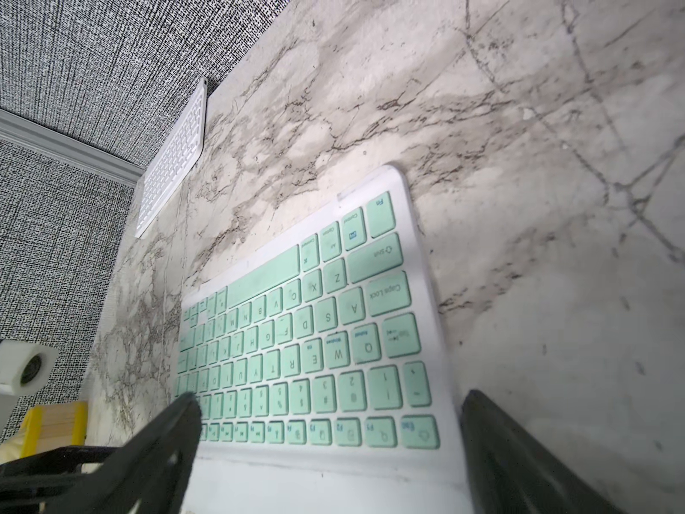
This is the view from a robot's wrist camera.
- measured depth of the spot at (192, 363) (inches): 9
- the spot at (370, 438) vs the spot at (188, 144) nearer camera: spot at (370, 438)
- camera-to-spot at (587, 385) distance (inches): 3
